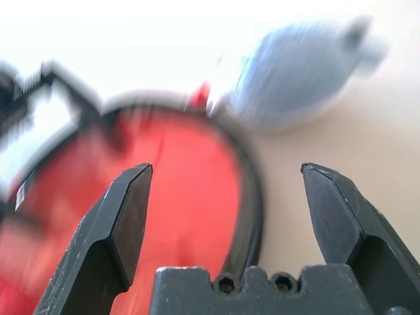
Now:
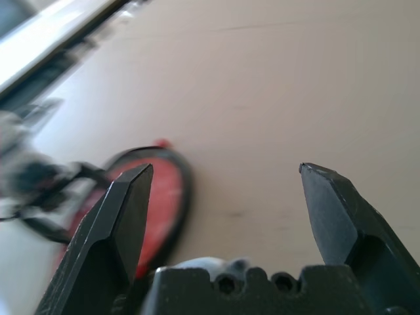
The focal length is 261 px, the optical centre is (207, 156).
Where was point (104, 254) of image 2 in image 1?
on the gripper
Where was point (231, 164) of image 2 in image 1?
hidden
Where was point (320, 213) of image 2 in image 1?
on the gripper
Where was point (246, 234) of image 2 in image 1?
out of view
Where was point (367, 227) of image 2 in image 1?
on the gripper
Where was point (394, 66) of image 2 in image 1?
out of view
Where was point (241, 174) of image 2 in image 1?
hidden
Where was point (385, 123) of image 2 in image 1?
out of view
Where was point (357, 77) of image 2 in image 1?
out of view
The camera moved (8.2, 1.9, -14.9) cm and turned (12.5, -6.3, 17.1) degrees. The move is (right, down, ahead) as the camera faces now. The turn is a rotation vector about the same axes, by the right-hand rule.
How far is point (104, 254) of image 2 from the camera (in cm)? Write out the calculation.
Same point in image 1: it moves with the camera, so can't triangulate
Depth by eye ≈ 7.8 cm
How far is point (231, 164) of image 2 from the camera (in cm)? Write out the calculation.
Same point in image 1: hidden, so can't triangulate
Depth by eye ≈ 32.3 cm
